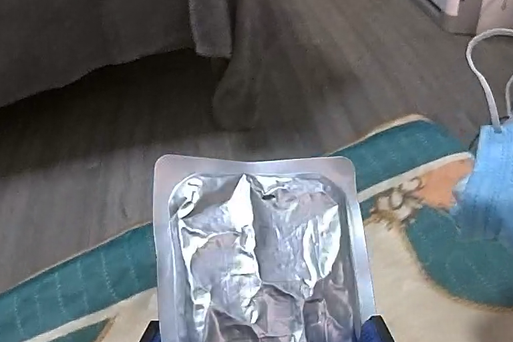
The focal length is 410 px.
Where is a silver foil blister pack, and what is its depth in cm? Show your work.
Location: (266, 300)
Endpoints: (159, 315), (372, 298)
Size in the image = √((372 - 159)² + (315 - 298)²) = 214 px
Real size ≈ 6.2 cm
Depth = focal length × real size / size in the image = 410 × 6.2 / 214 = 11.9 cm
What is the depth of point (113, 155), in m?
0.695
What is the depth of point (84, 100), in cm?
80.6
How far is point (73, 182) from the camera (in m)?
0.664
